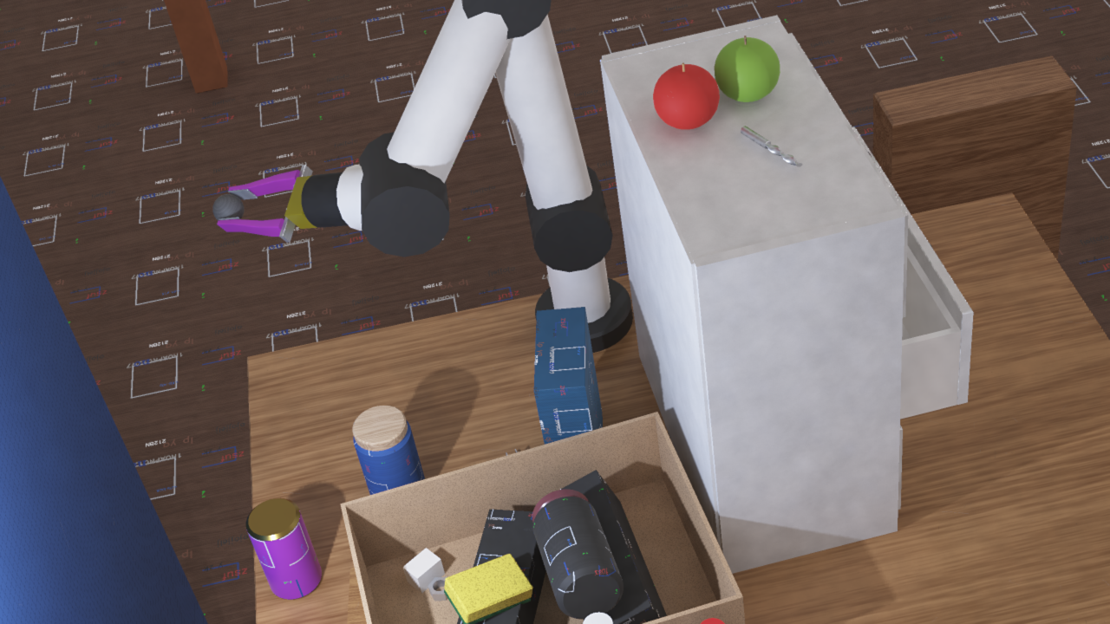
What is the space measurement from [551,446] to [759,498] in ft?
0.873

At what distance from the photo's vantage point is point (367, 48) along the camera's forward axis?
4.619 metres

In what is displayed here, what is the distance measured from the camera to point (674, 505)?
194.9cm

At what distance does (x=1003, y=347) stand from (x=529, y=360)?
25.33 inches

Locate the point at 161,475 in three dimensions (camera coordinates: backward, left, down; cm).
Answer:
(-342.0, 86.3, 35.9)

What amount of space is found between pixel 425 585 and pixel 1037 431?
0.791 metres

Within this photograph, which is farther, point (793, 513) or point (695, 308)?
point (793, 513)

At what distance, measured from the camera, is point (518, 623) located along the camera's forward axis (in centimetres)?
177.1

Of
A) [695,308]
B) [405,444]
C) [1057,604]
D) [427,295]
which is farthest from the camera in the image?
[427,295]

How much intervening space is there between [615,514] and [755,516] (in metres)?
0.165

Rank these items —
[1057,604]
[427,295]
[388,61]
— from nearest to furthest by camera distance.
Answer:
[1057,604]
[427,295]
[388,61]

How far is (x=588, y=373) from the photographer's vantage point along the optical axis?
1.915 m

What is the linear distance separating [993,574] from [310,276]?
2363 mm

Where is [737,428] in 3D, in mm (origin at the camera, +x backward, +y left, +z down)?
(-1702, -199, 127)

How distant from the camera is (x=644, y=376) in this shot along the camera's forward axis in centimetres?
213.1

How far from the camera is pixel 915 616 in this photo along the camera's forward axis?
178.6 centimetres

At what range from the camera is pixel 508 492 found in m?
1.924

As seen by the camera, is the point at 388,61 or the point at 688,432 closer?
the point at 688,432

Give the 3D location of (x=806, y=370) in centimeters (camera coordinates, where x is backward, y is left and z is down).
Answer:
(-166.6, -26.8, 6.3)

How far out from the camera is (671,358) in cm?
184.5

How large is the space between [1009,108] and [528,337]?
937 mm

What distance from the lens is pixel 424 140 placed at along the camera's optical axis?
1826mm

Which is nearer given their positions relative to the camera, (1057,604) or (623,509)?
(1057,604)
